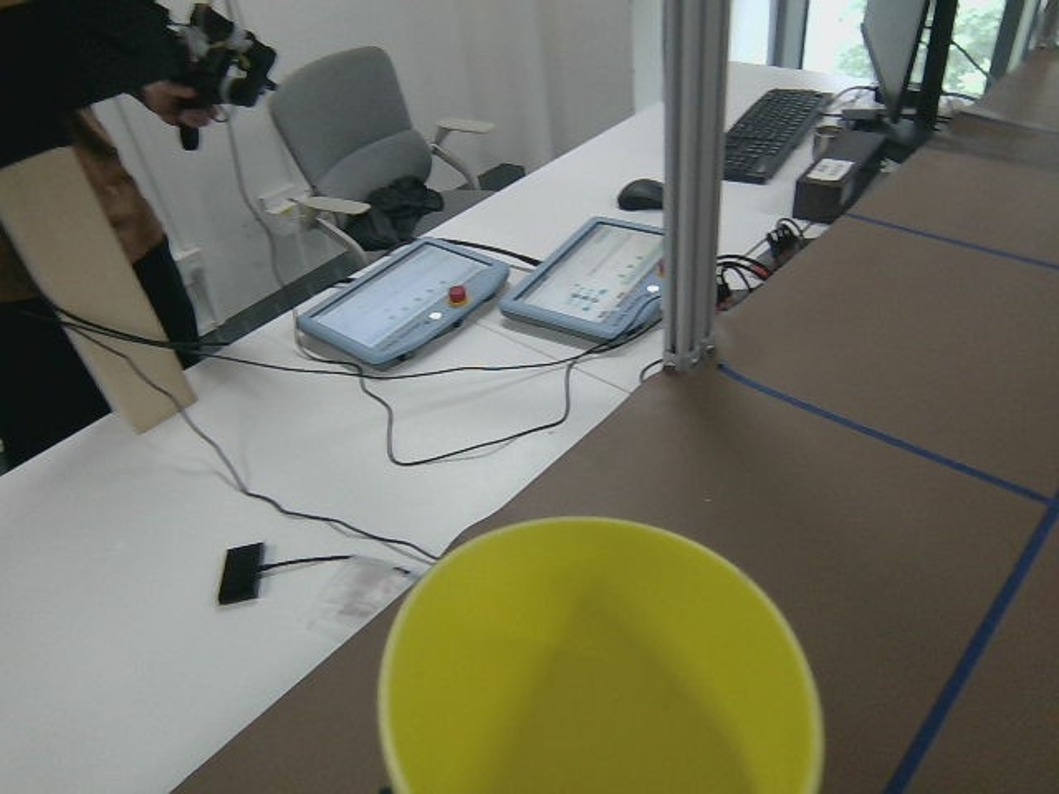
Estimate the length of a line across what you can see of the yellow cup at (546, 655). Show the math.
Actual size ≈ 8.1 cm
Edge pixels: (384, 655), (803, 655)
Size in the image = 803 - 384 = 419 px
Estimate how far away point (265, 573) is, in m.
0.87
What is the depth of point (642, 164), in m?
1.54
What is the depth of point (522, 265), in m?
1.30
